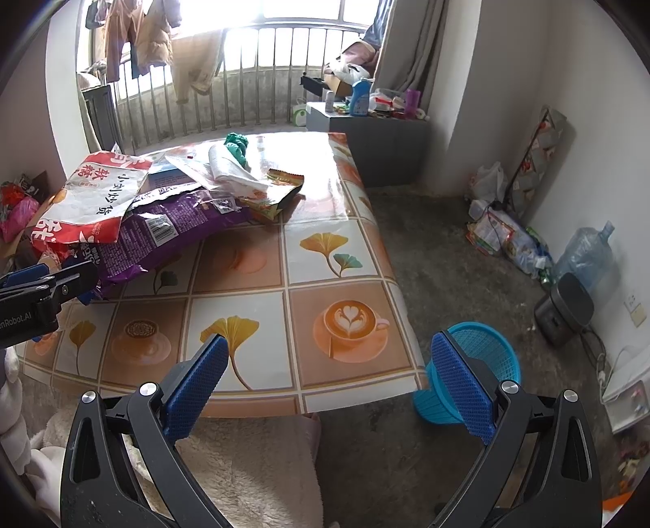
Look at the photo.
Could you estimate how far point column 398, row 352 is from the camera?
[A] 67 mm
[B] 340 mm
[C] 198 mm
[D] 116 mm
[C]
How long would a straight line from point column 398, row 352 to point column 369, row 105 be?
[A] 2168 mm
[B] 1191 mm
[B]
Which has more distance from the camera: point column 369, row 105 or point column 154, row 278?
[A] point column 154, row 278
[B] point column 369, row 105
[B]
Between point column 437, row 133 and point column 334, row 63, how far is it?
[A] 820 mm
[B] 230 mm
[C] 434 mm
[A]
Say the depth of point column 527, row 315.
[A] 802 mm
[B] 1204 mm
[A]
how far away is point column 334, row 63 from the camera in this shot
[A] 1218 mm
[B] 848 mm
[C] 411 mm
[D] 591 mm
[A]
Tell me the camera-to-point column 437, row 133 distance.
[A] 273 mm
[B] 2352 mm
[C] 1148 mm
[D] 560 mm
[C]
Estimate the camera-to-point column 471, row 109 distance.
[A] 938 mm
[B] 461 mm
[A]
